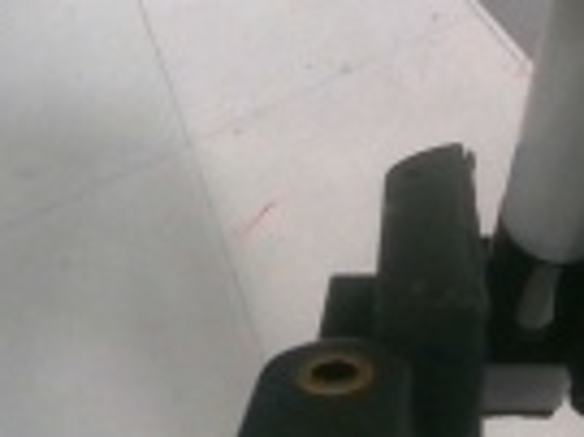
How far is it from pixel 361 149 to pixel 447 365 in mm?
178

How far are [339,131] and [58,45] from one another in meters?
0.125

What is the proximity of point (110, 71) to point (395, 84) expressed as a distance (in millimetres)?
102

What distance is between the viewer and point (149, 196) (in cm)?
26.9

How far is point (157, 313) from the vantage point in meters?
0.239

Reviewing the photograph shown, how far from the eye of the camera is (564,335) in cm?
9.2

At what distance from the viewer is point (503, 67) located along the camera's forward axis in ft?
0.832

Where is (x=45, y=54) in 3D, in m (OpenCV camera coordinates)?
(-0.082, -0.057, 0.335)

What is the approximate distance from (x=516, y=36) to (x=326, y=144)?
0.206ft

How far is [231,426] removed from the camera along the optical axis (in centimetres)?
21.0

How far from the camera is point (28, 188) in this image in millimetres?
290

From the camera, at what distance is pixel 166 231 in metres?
0.257

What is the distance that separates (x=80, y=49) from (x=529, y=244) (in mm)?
269

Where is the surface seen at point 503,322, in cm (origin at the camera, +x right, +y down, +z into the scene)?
(2.1, 1.0, 9.3)

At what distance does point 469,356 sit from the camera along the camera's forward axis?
7.5 cm

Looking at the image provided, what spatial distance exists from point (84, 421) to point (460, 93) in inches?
4.92

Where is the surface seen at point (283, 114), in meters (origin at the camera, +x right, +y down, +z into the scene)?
(-0.001, -0.030, 0.273)

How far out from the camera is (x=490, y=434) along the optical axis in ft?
0.609
